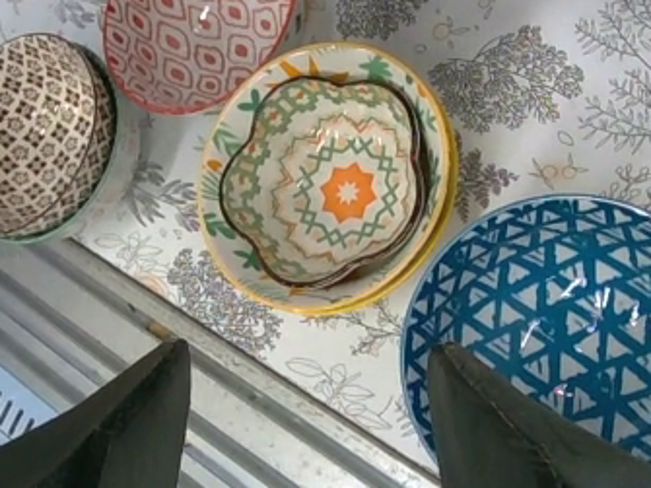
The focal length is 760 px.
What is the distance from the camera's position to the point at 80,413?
0.318 feet

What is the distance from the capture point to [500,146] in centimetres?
37.3

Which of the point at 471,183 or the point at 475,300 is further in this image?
the point at 471,183

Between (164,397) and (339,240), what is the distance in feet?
0.80

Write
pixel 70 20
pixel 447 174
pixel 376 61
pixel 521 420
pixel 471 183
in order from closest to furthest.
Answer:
1. pixel 521 420
2. pixel 447 174
3. pixel 376 61
4. pixel 471 183
5. pixel 70 20

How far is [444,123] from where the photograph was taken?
12.33 inches

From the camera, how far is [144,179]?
17.87 inches

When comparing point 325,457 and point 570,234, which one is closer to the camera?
point 570,234

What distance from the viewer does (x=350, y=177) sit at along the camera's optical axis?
1.206 feet

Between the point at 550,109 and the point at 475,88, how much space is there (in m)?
0.04

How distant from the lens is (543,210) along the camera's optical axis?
27.3cm

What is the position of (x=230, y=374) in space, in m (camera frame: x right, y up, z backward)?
(-0.051, -0.070, -0.409)

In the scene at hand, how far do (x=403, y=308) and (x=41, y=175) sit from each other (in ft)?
0.65

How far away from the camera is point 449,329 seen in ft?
0.99

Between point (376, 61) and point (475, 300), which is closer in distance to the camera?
point (475, 300)

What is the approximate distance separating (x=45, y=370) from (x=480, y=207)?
0.28 meters

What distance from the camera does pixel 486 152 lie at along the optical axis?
0.38m

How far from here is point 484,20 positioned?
38.7cm

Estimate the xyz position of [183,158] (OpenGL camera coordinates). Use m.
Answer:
(-0.083, 0.050, -0.445)

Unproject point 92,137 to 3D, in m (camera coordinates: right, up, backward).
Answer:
(-0.118, 0.054, -0.381)

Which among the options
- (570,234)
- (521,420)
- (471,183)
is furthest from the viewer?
(471,183)

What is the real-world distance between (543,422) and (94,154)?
0.33m

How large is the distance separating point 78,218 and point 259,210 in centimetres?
10.3
